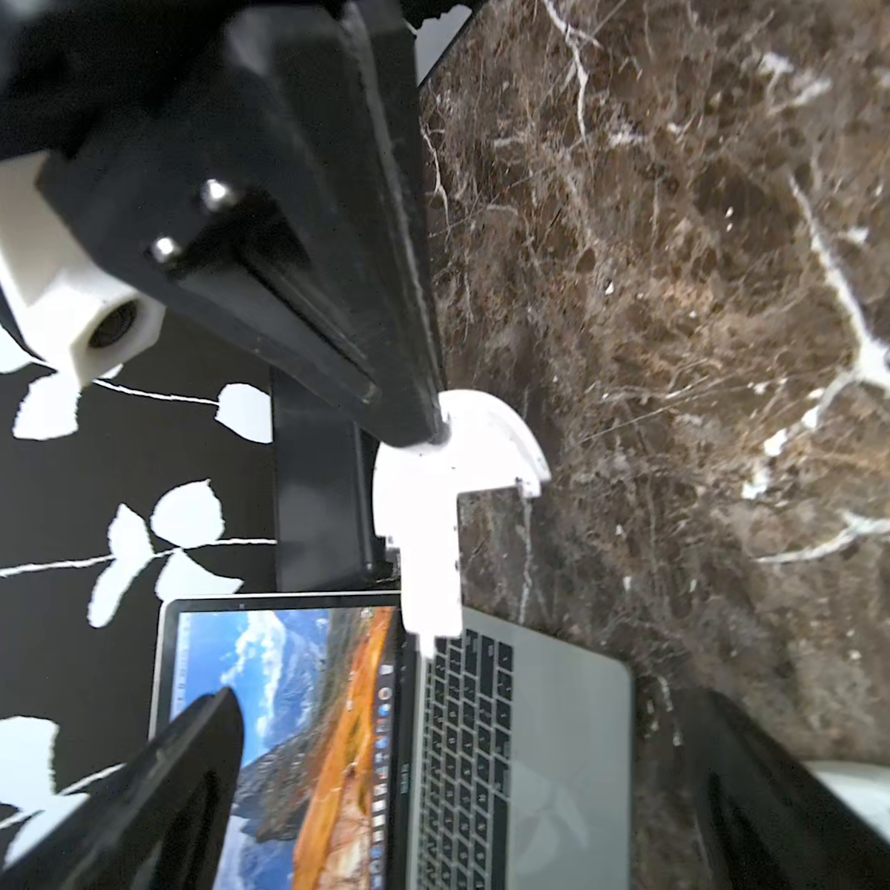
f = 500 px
- I'm teleoperating. How do I nudge the gripper in its own frame to get to the laptop at x=443, y=773, in cm?
- 1 cm to the left, 33 cm down and 18 cm forward from the fingertips.
